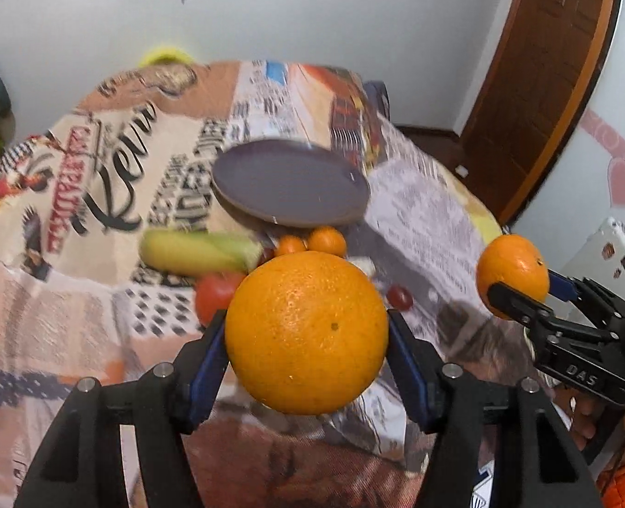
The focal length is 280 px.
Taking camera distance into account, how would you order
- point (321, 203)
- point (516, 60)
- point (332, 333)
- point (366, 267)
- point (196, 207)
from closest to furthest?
point (332, 333) < point (366, 267) < point (196, 207) < point (321, 203) < point (516, 60)

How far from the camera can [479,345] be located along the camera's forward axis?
0.249 m

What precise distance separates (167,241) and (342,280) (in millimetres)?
181

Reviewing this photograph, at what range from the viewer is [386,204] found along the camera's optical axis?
356 millimetres

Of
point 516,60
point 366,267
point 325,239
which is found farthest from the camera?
point 516,60

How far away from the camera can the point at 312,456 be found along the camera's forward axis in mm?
146

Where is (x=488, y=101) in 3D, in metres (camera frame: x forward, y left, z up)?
(1.592, -1.324, 1.118)

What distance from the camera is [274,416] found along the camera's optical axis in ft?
0.550

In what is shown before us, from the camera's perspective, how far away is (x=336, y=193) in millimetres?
346

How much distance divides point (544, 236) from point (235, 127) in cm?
135.4

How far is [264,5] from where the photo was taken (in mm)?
906

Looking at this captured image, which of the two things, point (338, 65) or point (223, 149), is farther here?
point (338, 65)

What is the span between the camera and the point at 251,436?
0.150 m

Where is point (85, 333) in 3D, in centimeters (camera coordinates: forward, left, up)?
(17.0, 18.4, -6.8)

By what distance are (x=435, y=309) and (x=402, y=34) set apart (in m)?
1.681

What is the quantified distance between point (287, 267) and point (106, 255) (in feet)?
0.768

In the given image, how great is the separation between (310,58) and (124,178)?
1.318 metres

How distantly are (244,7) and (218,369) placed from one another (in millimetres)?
1416

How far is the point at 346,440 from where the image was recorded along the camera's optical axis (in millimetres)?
161

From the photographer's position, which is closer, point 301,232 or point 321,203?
point 301,232

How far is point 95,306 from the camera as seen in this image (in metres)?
0.189

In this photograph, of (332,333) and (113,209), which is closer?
(332,333)

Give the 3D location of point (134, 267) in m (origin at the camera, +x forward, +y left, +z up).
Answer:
(0.231, 0.168, -0.014)
